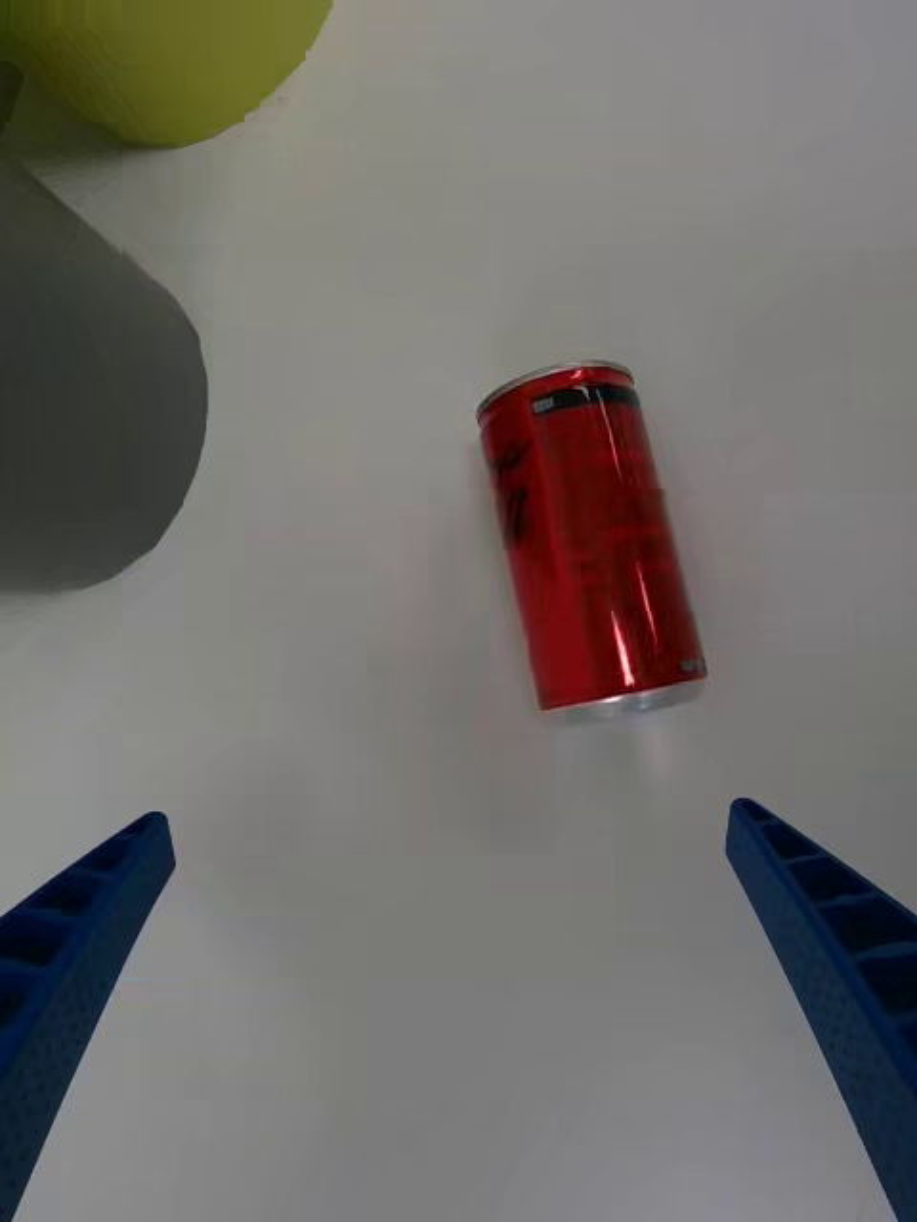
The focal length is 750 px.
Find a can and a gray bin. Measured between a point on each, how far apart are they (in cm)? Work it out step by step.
Can: at (589, 541), depth ≈ 21.8 cm
Gray bin: at (79, 421), depth ≈ 25.7 cm
Offset across the image ≈ 17.4 cm
Depth offset = 25.7 - 21.8 = 3.9 cm
Straight-line distance = √(offset across the image² + depth offset²) = √(17.4² + 3.9²) = 17.8 cm
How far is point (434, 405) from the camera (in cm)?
28.9
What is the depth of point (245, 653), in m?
0.311
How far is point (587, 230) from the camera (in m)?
0.272
